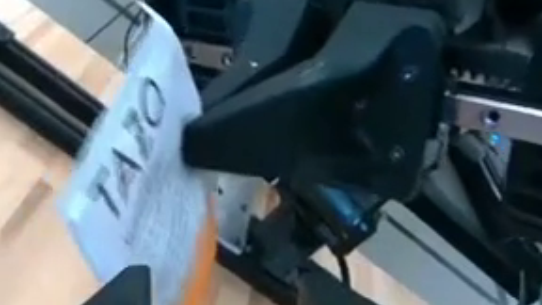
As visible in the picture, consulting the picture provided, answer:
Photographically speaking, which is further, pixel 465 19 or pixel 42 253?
pixel 42 253

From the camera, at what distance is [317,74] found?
178 mm

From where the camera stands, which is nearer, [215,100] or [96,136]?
[96,136]

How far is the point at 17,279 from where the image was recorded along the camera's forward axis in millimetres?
402

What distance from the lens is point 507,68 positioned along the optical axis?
0.193 m

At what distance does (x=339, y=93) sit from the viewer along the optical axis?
183mm

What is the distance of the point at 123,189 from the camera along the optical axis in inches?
5.31

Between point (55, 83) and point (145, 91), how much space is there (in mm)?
451

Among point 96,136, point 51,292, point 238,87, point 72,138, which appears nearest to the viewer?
point 96,136

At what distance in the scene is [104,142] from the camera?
5.02 inches

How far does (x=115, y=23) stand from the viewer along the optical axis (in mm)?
2621

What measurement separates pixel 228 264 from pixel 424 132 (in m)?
0.402

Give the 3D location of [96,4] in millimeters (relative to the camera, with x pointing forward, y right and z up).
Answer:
(2603, -759, 641)

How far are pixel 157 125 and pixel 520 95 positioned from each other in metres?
0.110

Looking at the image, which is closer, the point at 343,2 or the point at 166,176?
the point at 166,176

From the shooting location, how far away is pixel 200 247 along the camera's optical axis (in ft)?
0.570

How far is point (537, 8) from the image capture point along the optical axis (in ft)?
0.834

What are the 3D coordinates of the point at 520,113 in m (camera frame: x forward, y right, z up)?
(0.185, 0.069, 0.010)

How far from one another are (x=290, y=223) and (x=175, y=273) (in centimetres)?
40.4

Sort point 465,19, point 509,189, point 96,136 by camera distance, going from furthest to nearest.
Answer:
point 465,19
point 509,189
point 96,136

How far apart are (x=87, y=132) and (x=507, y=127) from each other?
16.81 inches

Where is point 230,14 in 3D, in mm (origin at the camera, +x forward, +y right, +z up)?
(245, -17, 54)

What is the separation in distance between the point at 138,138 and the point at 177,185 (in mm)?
23
